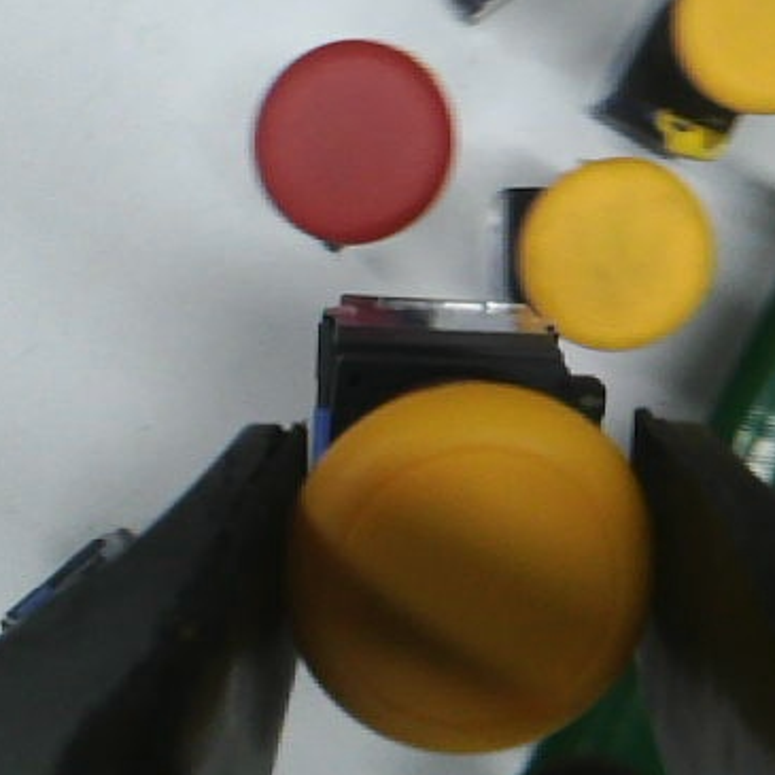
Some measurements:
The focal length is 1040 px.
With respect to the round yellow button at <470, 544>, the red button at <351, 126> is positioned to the left in the frame.
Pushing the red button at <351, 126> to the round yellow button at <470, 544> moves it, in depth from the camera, closer
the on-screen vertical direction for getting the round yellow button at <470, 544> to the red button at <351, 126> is up
